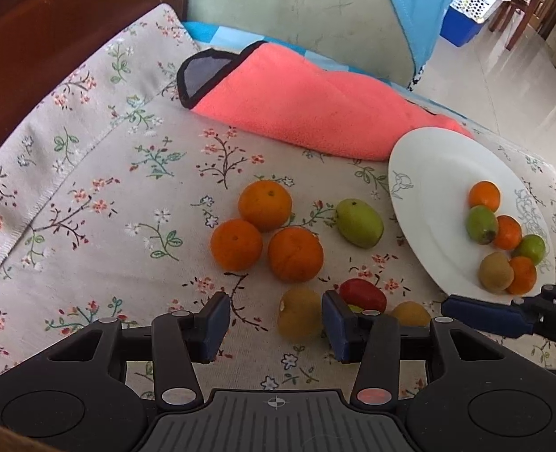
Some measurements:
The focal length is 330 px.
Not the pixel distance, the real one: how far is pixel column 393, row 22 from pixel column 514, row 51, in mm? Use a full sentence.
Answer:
Between pixel column 393, row 22 and pixel column 514, row 51, the distance is 2406 millimeters.
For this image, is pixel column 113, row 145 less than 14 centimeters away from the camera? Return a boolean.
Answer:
false
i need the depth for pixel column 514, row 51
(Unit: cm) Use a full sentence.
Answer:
Pixel column 514, row 51 is at a depth of 176.0 centimeters.
